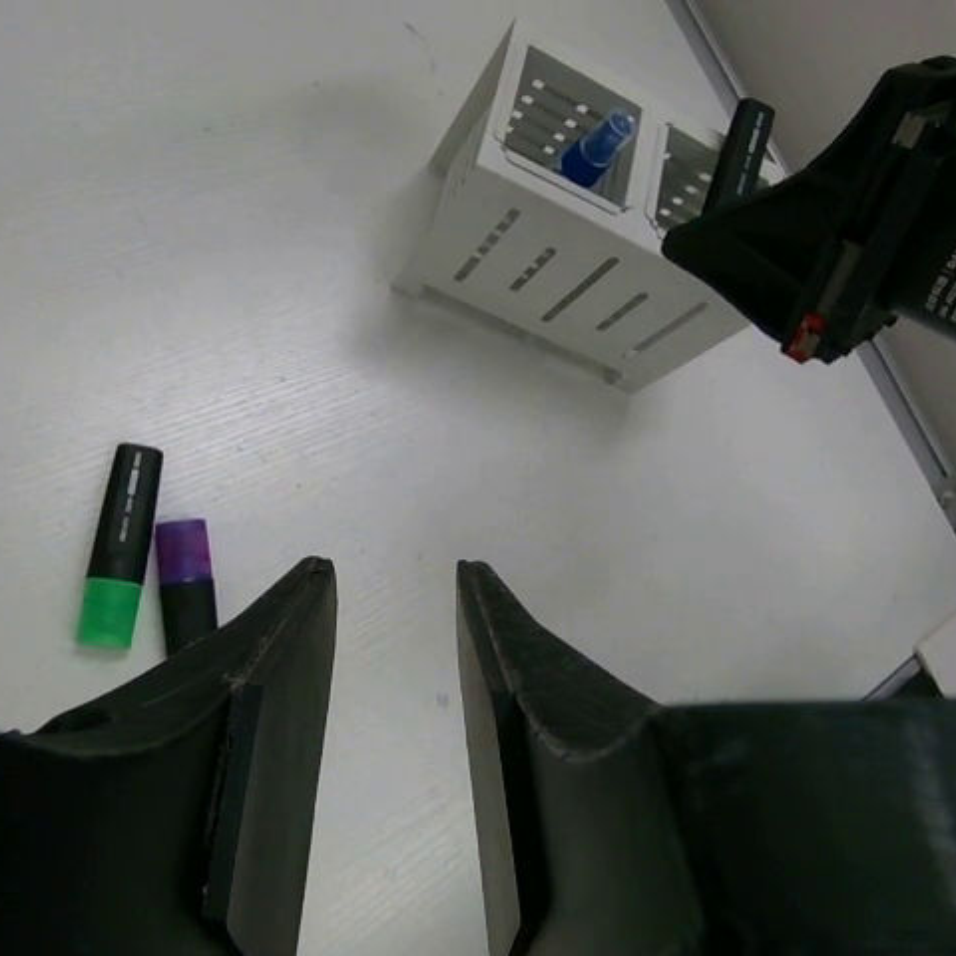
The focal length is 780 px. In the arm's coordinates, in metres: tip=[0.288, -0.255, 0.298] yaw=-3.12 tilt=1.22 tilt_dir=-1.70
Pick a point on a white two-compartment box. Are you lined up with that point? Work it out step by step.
White two-compartment box: pixel (558, 259)
Where the gripper would land if lowered straight down: (214, 674)
Gap right in the image ≈ 0.162 m
Gap up in the image ≈ 0.223 m
Image right, in the arm's axes = (cos(yaw), sin(yaw)) = (cos(-3.12), sin(-3.12)) = (-1.000, -0.022)
Image up, in the arm's axes = (-sin(yaw), cos(yaw)) = (0.022, -1.000)
Move = gap right * image right + gap up * image up = 0.162 * (-1.000, -0.022) + 0.223 * (0.022, -1.000) = (-0.157, -0.227) m
New position = tip + move = (0.288, -0.255) + (-0.157, -0.227) = (0.131, -0.482) m
Distance to move = sqrt((-0.157)^2 + (-0.227)^2) = 0.276 m
Lined up (within 0.02 m)? 0.276 >= 0.02, so no
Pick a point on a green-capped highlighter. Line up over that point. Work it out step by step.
Green-capped highlighter: pixel (114, 544)
Where the gripper would land if lowered straight down: (214, 674)
Gap right in the image ≈ -0.055 m
Gap up in the image ≈ 0.060 m
Image right, in the arm's axes = (cos(yaw), sin(yaw)) = (cos(-3.12), sin(-3.12)) = (-1.000, -0.022)
Image up, in the arm's axes = (-sin(yaw), cos(yaw)) = (0.022, -1.000)
Move = gap right * image right + gap up * image up = -0.055 * (-1.000, -0.022) + 0.060 * (0.022, -1.000) = (0.056, -0.059) m
New position = tip + move = (0.288, -0.255) + (0.056, -0.059) = (0.344, -0.314) m
Distance to move = sqrt(0.056^2 + (-0.059)^2) = 0.081 m
Lined up before moving (within 0.02 m)? 0.081 >= 0.02, so no
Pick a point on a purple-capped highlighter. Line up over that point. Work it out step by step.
Purple-capped highlighter: pixel (186, 576)
Where the gripper would land if lowered straight down: (214, 674)
Gap right in the image ≈ -0.019 m
Gap up in the image ≈ 0.046 m
Image right, in the arm's axes = (cos(yaw), sin(yaw)) = (cos(-3.12), sin(-3.12)) = (-1.000, -0.022)
Image up, in the arm's axes = (-sin(yaw), cos(yaw)) = (0.022, -1.000)
Move = gap right * image right + gap up * image up = -0.019 * (-1.000, -0.022) + 0.046 * (0.022, -1.000) = (0.020, -0.046) m
New position = tip + move = (0.288, -0.255) + (0.020, -0.046) = (0.308, -0.301) m
Distance to move = sqrt(0.020^2 + (-0.046)^2) = 0.050 m
Lined up before moving (within 0.02 m)? 0.050 >= 0.02, so no
